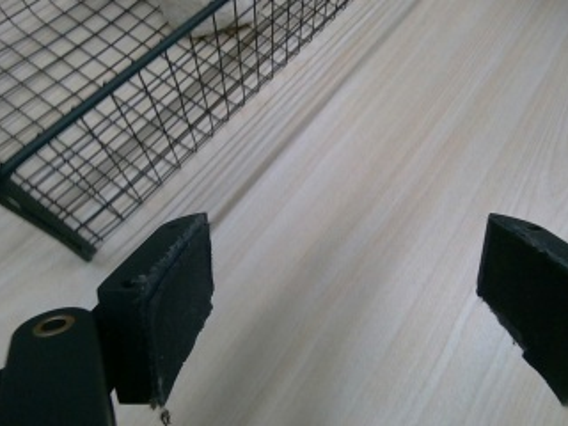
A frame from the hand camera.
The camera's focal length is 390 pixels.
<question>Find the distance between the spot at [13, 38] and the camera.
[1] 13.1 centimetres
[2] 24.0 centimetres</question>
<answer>2</answer>
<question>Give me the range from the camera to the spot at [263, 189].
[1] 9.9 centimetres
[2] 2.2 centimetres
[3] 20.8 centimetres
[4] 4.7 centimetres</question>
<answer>3</answer>
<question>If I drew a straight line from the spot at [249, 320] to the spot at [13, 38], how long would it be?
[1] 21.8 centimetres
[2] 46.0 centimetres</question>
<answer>1</answer>
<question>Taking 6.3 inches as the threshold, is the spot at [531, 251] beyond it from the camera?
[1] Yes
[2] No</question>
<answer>2</answer>
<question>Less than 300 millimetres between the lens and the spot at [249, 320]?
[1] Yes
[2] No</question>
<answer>1</answer>
